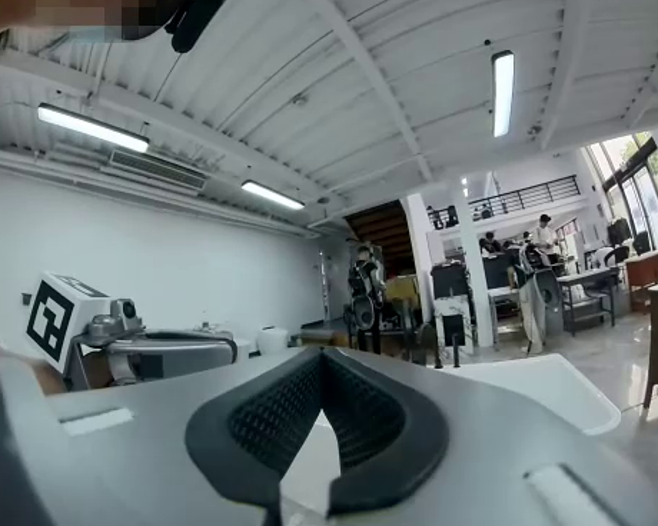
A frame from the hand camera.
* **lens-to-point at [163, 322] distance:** 252 centimetres
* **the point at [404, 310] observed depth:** 307 centimetres
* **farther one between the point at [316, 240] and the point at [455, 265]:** the point at [316, 240]
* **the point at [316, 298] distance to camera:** 527 centimetres
